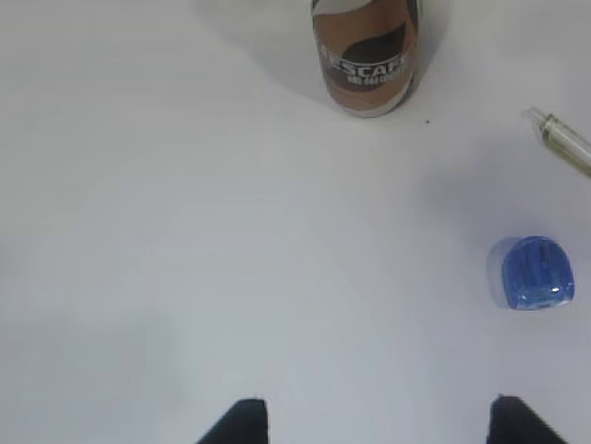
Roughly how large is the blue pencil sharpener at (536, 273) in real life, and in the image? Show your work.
True size ≈ 4.0 cm
Edge pixels: (530, 238), (544, 309)
Size in the image = √((544 − 530)² + (309 − 238)²) = 72 px
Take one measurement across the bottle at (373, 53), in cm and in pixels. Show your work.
True size ≈ 5.1 cm
Edge pixels: (319, 53), (416, 53)
Size in the image = 416 − 319 = 97 px
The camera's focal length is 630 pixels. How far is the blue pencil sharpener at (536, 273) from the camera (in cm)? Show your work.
Distance = focal length × true size ÷ size in the image = 630 × 4.0 ÷ 72 = 35.0 cm
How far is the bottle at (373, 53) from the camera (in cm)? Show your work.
Distance = focal length × true size ÷ size in the image = 630 × 5.1 ÷ 97 = 33.1 cm
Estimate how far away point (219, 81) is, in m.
0.403
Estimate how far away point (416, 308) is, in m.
0.371
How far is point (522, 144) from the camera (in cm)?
38.7
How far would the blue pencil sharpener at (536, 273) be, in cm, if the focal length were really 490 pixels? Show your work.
Distance = focal length × true size ÷ size in the image = 490 × 4.0 ÷ 72 = 27.2 cm
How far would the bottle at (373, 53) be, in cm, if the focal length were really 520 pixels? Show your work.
Distance = focal length × true size ÷ size in the image = 520 × 5.1 ÷ 97 = 27.3 cm
